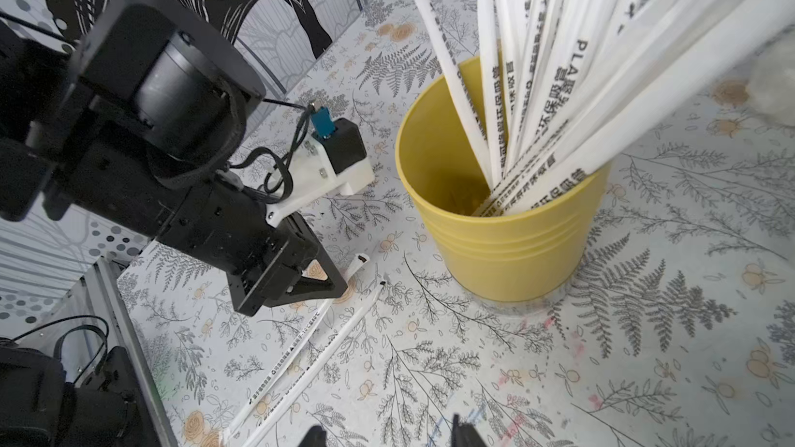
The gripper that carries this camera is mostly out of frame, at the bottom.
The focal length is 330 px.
How far does the mustard-yellow cup sit to either side of the jaws?
1) right: 6.7 centimeters
2) left: 6.7 centimeters
1
How far must the jaws travel forward to reach the level of the mustard-yellow cup?
1) 10.0 centimeters
2) 5.0 centimeters
1
Determine the vertical component, in the gripper camera image, of the mustard-yellow cup's offset from the gripper's pointing line. (in centimetres)
Up: 0.6 centimeters
